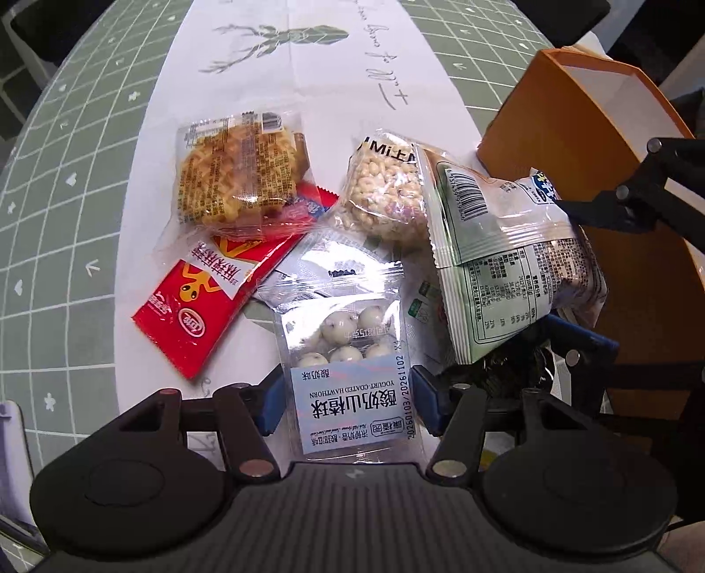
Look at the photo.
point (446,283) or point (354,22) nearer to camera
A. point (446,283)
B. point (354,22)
A
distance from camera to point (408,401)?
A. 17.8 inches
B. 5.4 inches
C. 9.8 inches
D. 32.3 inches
B
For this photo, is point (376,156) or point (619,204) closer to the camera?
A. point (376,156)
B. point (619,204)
B
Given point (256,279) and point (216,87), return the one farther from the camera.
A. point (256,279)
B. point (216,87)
B
